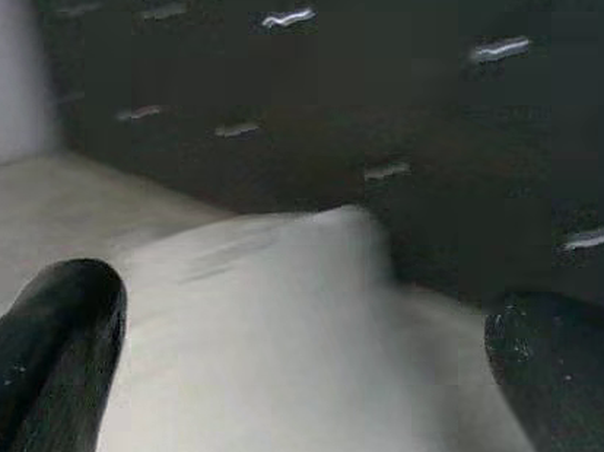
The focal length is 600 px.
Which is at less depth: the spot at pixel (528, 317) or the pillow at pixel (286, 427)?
spot at pixel (528, 317)
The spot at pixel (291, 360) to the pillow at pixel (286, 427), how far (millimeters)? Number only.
70
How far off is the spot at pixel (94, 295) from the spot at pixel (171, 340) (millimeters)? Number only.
394
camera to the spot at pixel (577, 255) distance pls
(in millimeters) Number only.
616
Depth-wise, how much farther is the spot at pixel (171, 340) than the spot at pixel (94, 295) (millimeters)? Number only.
378
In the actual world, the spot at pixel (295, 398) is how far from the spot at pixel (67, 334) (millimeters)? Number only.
358
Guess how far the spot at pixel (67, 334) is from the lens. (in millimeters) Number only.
74
